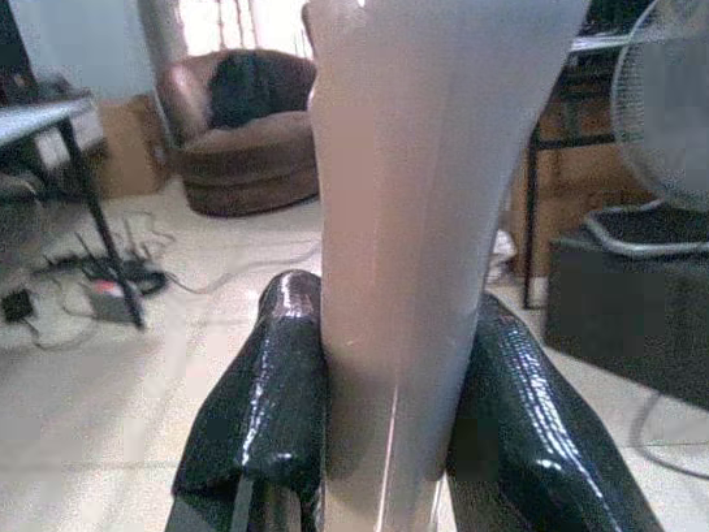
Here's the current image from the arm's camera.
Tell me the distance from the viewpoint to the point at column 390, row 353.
66 millimetres

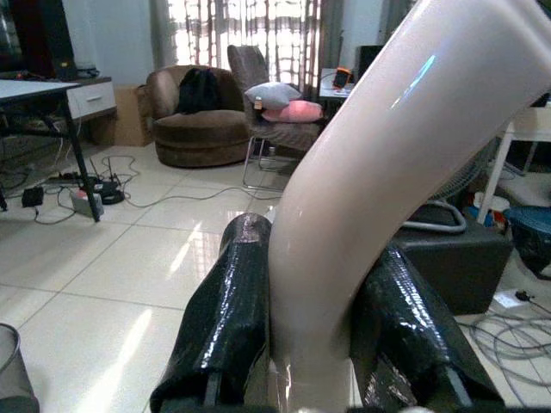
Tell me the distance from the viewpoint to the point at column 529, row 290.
1204 millimetres

